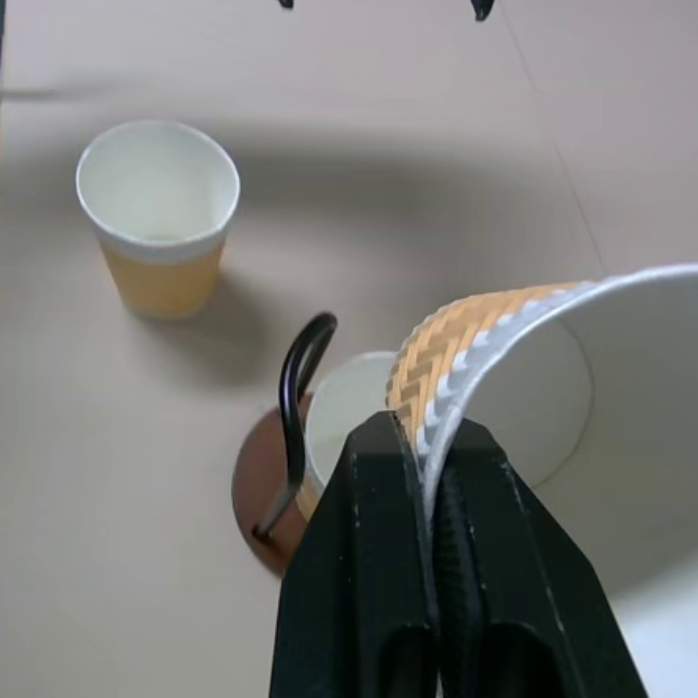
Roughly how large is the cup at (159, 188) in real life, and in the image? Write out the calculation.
Actual size ~ 10.0 cm
Edge pixels: (132, 123), (207, 300)
Apparent size = sqrt((207 - 132)**2 + (300 - 123)**2) = 192 px
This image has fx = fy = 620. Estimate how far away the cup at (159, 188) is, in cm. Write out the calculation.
Depth = focal length * actual size / apparent size = 620 * 10.0 / 192 = 32.3 cm
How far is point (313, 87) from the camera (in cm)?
47.0
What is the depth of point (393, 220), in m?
0.433
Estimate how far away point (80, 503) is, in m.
0.314
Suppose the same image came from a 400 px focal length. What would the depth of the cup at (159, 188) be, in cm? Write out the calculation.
Depth = focal length * actual size / apparent size = 400 * 10.0 / 192 = 20.8 cm
